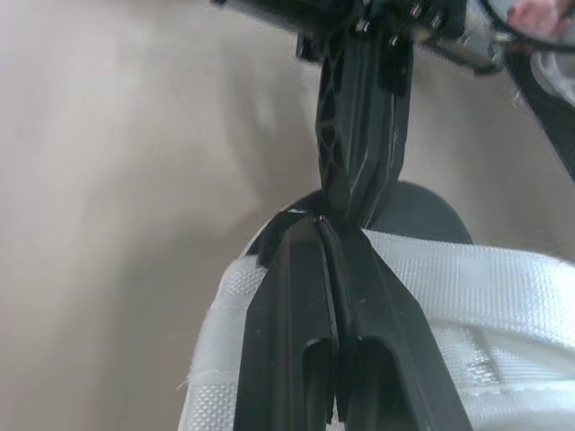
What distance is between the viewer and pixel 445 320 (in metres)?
0.088

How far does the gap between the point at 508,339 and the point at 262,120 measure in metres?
0.160

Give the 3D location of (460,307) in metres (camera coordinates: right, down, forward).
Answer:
(0.041, 0.023, 0.086)

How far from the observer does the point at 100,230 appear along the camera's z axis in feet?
0.501

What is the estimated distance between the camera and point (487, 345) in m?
0.086

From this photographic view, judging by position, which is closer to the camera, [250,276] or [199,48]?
[250,276]

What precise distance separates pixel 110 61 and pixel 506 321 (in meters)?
0.217

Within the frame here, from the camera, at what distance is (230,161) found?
185 mm

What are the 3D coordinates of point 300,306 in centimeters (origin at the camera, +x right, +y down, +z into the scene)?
(0.2, 1.6, 6.0)

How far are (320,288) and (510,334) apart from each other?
0.175ft

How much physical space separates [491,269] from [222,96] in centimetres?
16.8

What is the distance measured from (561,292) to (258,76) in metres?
0.188

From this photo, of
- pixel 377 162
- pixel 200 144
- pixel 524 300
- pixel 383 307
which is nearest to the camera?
pixel 383 307

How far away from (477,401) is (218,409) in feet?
0.193

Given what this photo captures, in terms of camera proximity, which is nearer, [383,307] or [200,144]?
[383,307]

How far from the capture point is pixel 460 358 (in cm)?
8.5

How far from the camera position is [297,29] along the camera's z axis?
13.5 cm

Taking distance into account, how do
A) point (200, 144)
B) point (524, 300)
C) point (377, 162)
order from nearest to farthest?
point (524, 300)
point (377, 162)
point (200, 144)

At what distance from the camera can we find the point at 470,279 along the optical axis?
9.0cm

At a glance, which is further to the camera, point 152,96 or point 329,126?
point 152,96

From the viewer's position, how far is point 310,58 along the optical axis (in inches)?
6.15

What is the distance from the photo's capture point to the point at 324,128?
131mm

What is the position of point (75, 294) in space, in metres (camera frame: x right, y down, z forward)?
(-0.085, 0.032, 0.139)
